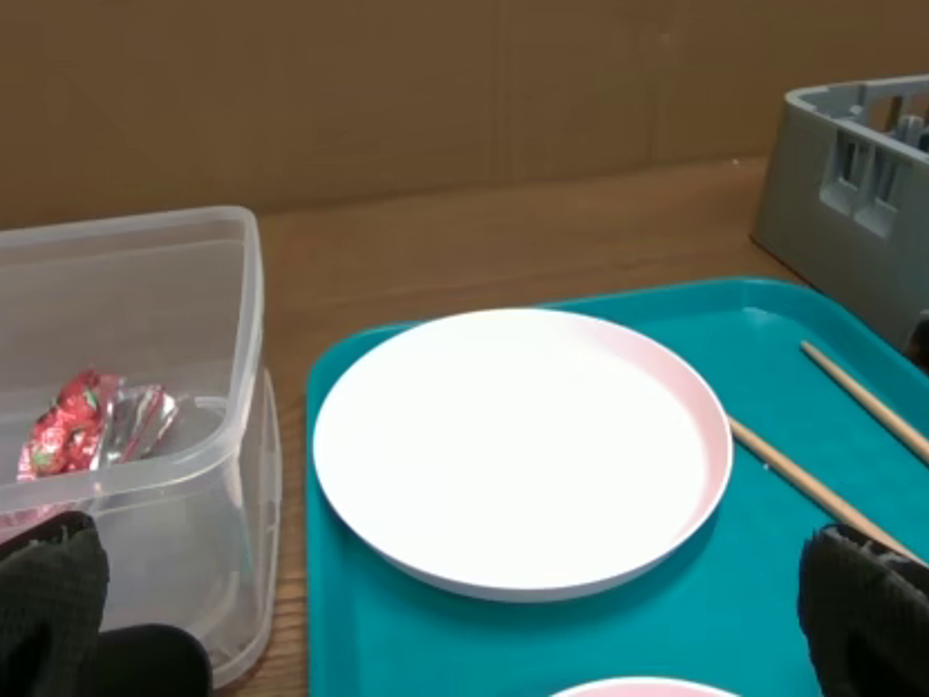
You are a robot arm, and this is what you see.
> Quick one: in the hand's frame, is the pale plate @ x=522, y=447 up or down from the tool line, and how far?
down: 141 mm
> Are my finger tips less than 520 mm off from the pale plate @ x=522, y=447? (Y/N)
Y
